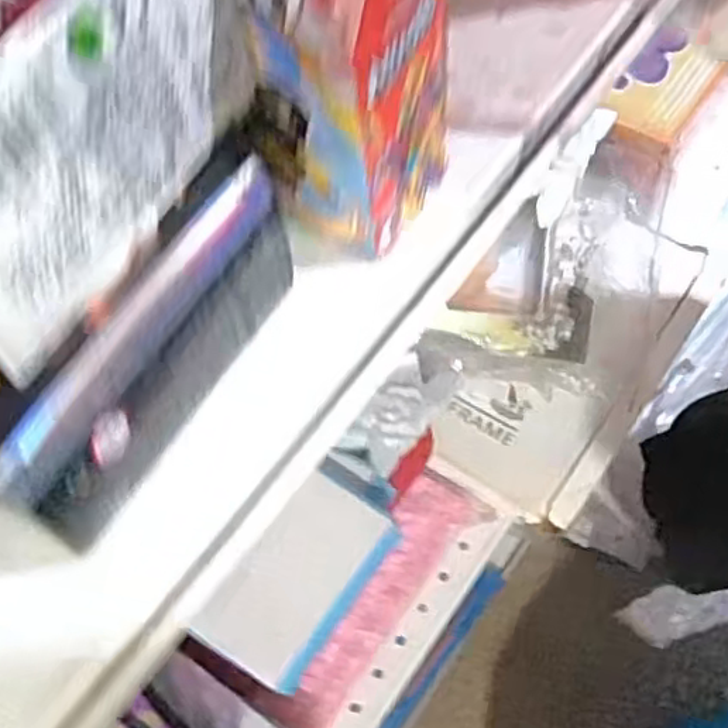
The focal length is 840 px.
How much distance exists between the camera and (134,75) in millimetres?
166

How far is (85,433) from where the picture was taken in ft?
0.592

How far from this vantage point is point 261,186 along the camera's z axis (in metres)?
0.201

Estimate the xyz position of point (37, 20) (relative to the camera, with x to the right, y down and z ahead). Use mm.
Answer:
(-50, -52, 146)

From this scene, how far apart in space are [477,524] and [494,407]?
8.1 cm

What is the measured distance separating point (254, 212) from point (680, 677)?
3.200ft

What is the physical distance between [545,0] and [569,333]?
0.929 ft

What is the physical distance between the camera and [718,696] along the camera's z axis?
3.115ft

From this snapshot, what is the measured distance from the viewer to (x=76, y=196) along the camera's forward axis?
0.542 feet

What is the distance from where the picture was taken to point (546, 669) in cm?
100.2

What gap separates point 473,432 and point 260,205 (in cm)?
37.9

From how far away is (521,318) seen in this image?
55.0 centimetres

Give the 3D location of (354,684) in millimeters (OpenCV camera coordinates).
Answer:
(-4, 202, 504)

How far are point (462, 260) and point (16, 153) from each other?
13.2 cm

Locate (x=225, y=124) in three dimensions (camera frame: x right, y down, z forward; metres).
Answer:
(-0.030, -0.052, 0.201)

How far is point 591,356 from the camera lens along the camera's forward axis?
544mm

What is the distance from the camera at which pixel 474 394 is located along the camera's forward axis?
0.572 metres
